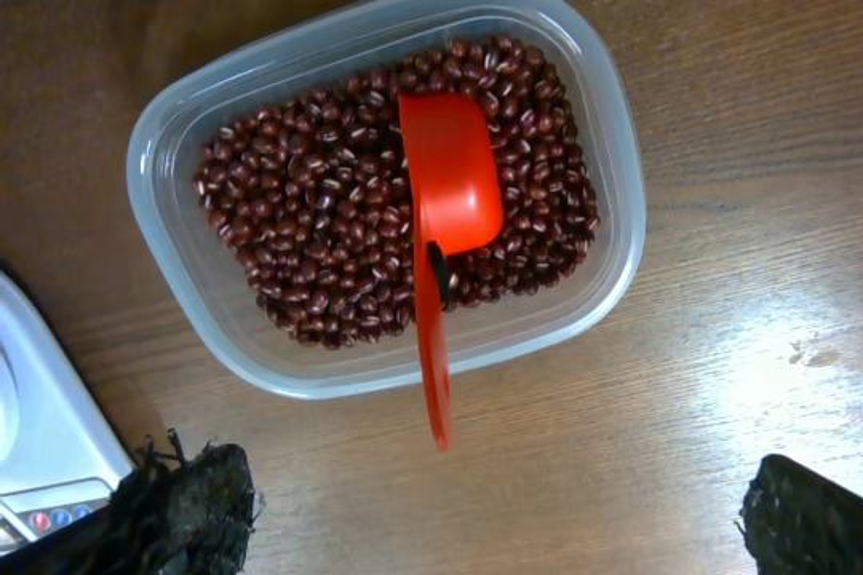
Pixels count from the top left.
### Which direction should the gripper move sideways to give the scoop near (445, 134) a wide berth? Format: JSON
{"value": "right"}

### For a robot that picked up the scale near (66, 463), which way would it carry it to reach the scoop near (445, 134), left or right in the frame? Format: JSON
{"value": "right"}

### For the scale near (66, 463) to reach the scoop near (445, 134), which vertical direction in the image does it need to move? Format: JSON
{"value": "up"}

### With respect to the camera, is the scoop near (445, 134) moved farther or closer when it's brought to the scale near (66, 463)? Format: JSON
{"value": "farther"}

